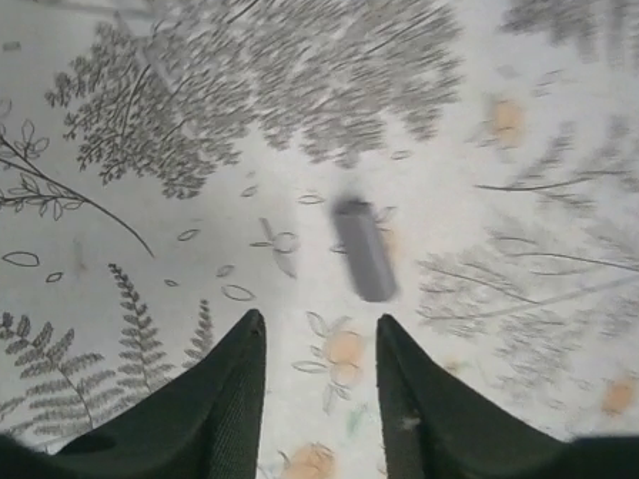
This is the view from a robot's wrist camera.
Looking down the gripper's axis, the fingertips are behind the dark grey pen cap @ [372, 277] by 4 cm.
The lateral correction needed for the dark grey pen cap @ [372, 277] is to the right.
